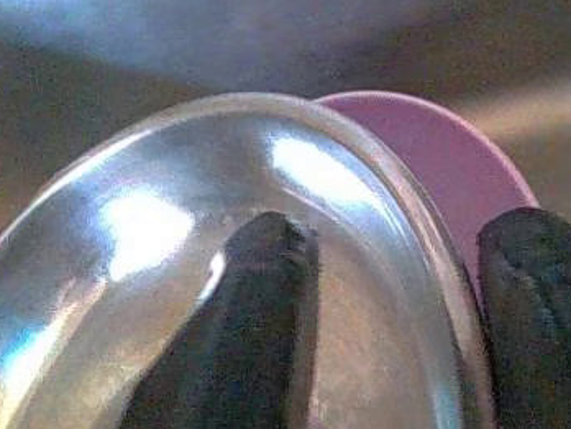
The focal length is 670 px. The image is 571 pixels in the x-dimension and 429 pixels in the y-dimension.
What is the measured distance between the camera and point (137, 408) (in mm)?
66

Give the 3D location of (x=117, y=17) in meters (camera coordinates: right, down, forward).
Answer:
(-0.072, -0.084, 0.285)

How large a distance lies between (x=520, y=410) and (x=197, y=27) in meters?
0.244

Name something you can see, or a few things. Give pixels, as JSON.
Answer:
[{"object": "purple plate", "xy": [452, 166]}]

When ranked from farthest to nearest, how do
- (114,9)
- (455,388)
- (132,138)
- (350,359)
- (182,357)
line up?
1. (114,9)
2. (132,138)
3. (350,359)
4. (455,388)
5. (182,357)

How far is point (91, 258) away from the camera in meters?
0.193

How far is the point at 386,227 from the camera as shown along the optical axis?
0.383ft

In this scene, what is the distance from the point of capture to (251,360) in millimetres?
66

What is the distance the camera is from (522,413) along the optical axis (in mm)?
77

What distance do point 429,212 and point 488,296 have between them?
0.93 inches

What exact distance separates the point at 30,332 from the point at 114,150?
0.060 m

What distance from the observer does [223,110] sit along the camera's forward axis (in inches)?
6.05

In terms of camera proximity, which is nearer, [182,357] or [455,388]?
[182,357]

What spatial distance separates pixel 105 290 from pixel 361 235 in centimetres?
9.4

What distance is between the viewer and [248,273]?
79 millimetres

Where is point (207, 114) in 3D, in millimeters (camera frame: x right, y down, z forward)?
(-18, -24, 158)

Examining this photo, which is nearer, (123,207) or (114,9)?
(123,207)

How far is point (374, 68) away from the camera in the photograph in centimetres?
29.9
